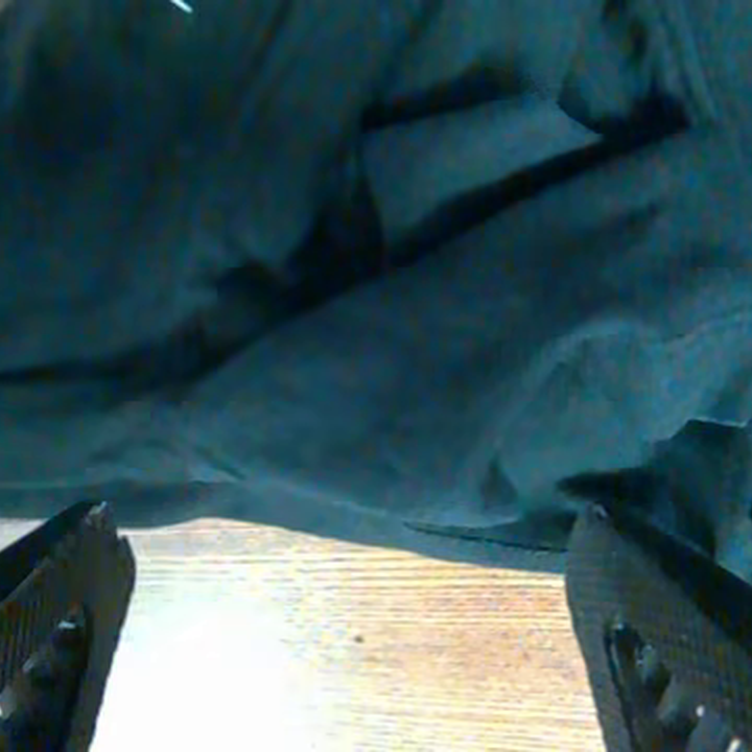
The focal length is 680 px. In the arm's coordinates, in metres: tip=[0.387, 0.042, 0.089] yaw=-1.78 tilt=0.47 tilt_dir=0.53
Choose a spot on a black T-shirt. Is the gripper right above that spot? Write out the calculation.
Black T-shirt: pixel (149, 191)
Going straight down, the gripper lands at: (442, 496)
Offset right in the image: about -0.087 m
Offset up in the image: about 0.078 m
Image right, in the arm's axes = (cos(yaw), sin(yaw)) = (cos(-1.78), sin(-1.78)) = (-0.208, -0.978)
Image up, in the arm's axes = (-sin(yaw), cos(yaw)) = (0.978, -0.208)
Move = offset right * image right + offset up * image up = -0.087 * (-0.208, -0.978) + 0.078 * (0.978, -0.208) = (0.094, 0.069) m
Target = tip + move = (0.387, 0.042) + (0.094, 0.069) = (0.481, 0.111) m
Length of the move = sqrt(0.094^2 + 0.069^2) = 0.117 m
Lined up (within 0.02 m)? 0.117 >= 0.02, so no
